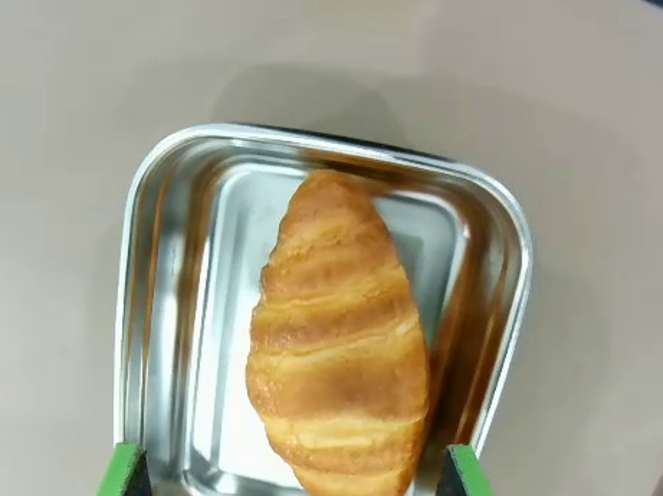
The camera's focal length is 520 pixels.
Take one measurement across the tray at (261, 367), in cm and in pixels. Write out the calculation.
Real size ≈ 12.9 cm
Opposite edges: (116, 338), (491, 413)
Size in pixels = √((491 - 116)² + (413 - 338)²) = 382 px
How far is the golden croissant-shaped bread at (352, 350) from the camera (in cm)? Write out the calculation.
Real size ≈ 6.1 cm
Opposite edges: (250, 350), (426, 350)
Size in pixels = 426 - 250 = 176 px
Distance from the camera = focal length × real size / size in pixels = 520 × 6.1 / 176 = 18.0 cm
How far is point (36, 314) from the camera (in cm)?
23.9
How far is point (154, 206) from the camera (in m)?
0.169
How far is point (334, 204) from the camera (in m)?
0.175
